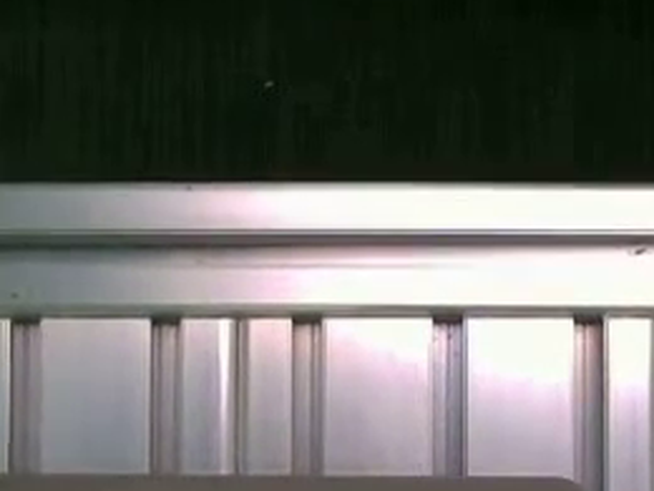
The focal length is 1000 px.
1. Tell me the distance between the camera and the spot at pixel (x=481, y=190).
28.0 cm.
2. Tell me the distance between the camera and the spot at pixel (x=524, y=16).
112.0 cm.
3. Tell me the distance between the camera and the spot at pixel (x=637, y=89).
109.2 cm.
